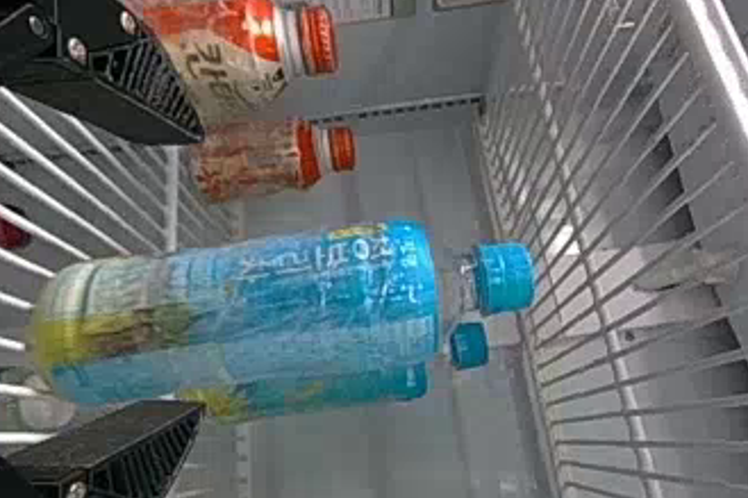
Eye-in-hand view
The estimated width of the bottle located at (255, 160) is 5.2 centimeters.
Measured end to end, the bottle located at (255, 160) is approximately 12.8 centimeters.
